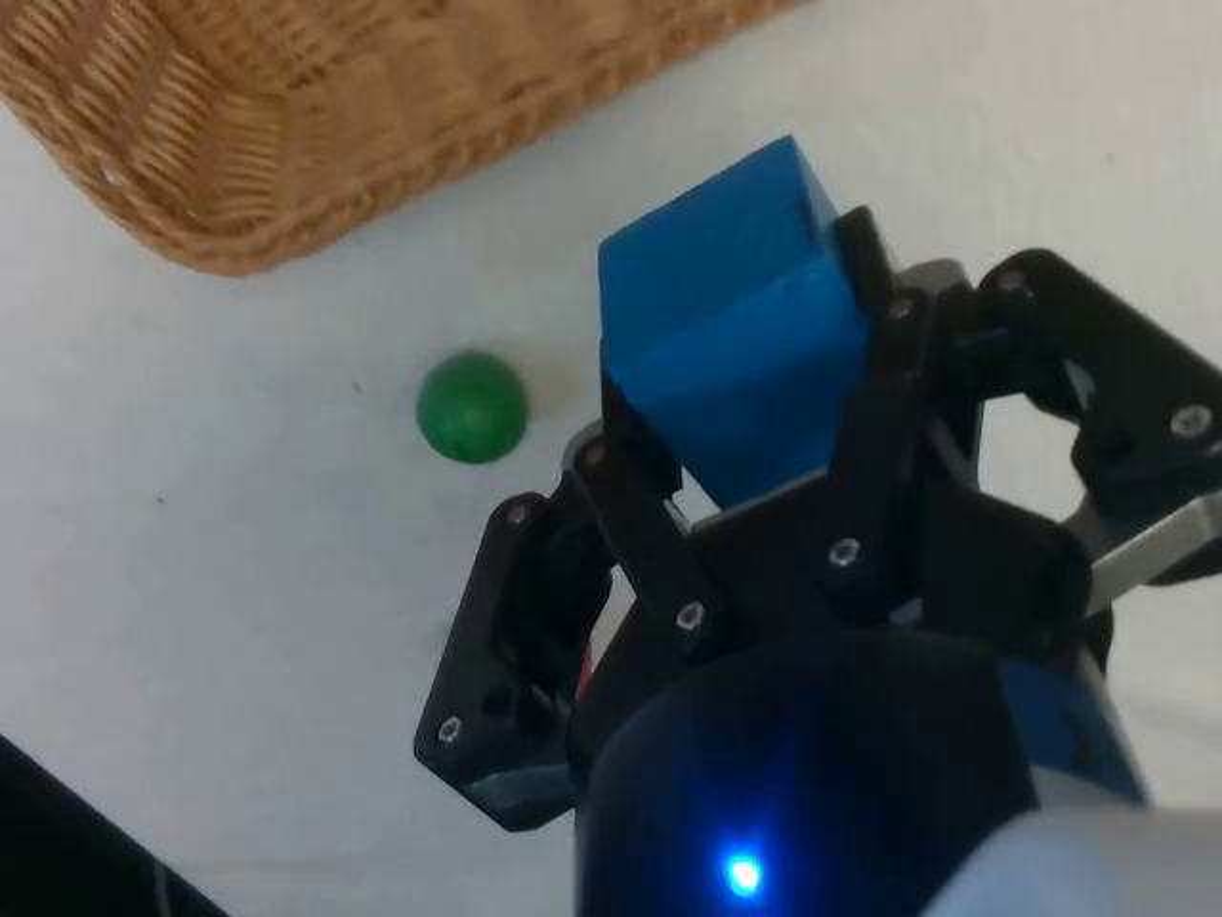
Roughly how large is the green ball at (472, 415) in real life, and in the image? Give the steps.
Actual span: about 4.3 cm
Edges: (472, 352), (472, 463)
Apparent span = 463 - 352 = 111 px
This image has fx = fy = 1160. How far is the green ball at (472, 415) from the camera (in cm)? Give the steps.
Distance from the camera = focal length * actual span / apparent span = 1160 * 4.3 / 111 = 44.9 cm
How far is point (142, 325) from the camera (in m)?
0.459
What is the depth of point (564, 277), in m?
0.448
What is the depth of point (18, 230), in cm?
43.0
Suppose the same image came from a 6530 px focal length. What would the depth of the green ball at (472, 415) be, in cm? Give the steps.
Distance from the camera = focal length * actual span / apparent span = 6530 * 4.3 / 111 = 253.0 cm
